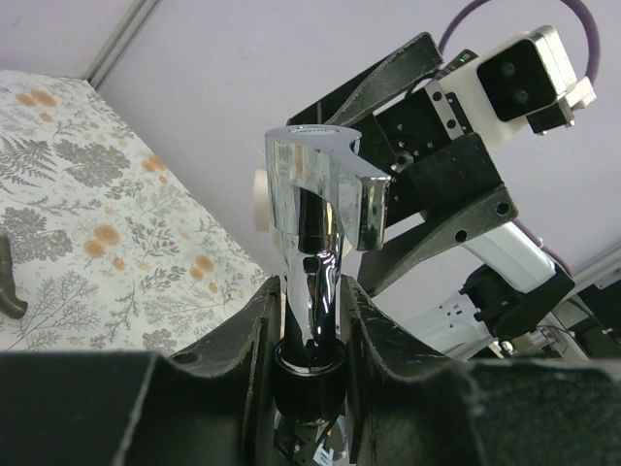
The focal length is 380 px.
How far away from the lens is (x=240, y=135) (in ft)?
2.74

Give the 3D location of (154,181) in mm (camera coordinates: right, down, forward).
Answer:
(-324, -106, 759)

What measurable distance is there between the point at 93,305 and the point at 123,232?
0.508ft

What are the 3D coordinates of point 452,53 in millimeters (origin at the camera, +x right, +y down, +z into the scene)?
(255, -337, 705)

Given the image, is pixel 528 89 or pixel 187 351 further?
pixel 528 89

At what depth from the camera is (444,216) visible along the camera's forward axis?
23.5 centimetres

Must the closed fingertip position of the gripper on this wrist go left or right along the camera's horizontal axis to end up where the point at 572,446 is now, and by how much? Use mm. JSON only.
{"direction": "right", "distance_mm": 22}

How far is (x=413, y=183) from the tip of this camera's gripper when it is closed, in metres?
0.13

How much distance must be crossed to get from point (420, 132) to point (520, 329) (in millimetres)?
396

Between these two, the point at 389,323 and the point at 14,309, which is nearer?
the point at 389,323

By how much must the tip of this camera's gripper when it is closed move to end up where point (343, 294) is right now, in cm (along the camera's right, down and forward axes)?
(1.1, 0.0, -2.8)

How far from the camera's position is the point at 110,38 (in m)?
0.79

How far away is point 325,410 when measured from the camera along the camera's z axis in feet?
0.37

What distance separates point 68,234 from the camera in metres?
0.53

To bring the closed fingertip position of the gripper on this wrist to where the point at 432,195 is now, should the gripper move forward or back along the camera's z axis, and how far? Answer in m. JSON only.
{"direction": "forward", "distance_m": 0.100}

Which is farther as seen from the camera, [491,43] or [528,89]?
[491,43]

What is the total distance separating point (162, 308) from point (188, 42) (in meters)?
0.56

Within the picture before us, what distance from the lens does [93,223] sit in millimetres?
572

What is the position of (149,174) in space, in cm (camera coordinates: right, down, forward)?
(-33.5, -12.0, 76.2)

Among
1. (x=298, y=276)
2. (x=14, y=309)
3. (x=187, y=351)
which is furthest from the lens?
(x=14, y=309)

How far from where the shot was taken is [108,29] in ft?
2.50

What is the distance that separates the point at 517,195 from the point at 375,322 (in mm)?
775

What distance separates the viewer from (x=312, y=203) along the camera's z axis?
10.6 centimetres

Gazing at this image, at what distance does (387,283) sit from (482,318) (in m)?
0.39

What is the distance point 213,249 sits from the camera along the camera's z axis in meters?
0.76

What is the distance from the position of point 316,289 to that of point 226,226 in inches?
32.28

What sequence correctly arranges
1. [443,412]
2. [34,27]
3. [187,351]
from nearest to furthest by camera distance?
[443,412] < [187,351] < [34,27]
